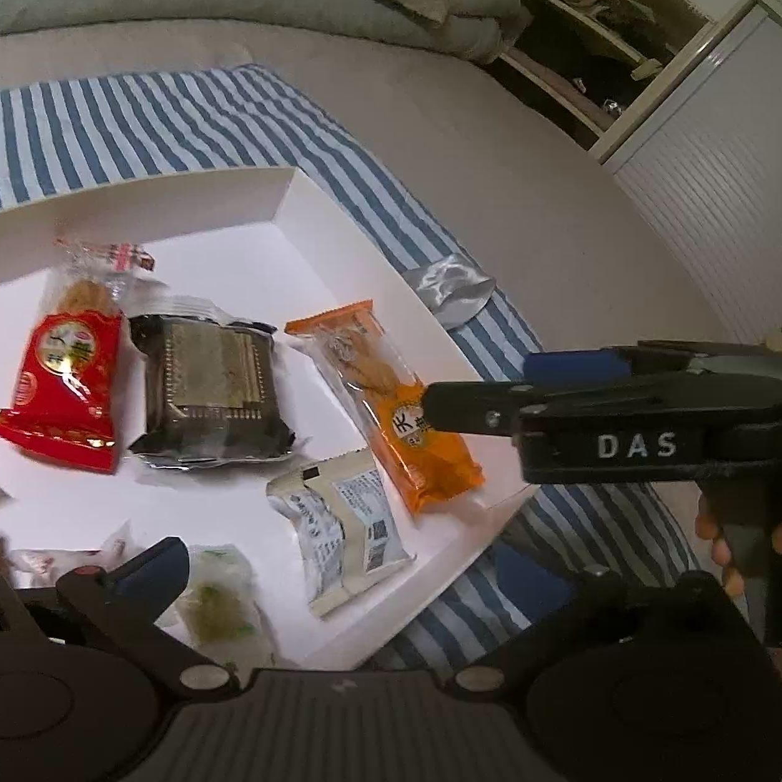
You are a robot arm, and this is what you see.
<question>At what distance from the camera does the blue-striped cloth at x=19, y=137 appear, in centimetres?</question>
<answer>26.5 cm</answer>
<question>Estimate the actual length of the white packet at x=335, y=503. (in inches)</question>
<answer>2.6 in</answer>
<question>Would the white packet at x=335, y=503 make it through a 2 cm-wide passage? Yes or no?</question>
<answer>no</answer>
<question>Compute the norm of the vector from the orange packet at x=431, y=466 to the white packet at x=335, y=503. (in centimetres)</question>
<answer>6.0 cm</answer>
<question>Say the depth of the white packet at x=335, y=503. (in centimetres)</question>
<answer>21.7 cm</answer>
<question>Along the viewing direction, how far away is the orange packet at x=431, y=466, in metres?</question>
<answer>0.246 m</answer>
